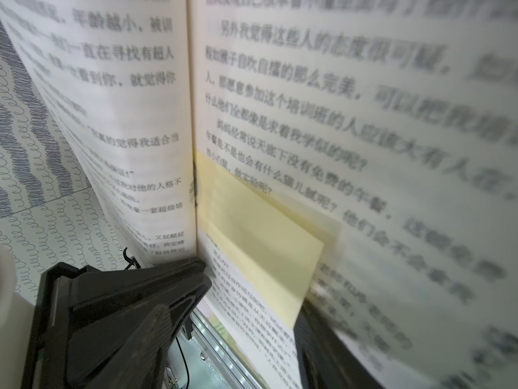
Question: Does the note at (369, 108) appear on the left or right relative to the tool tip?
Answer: right

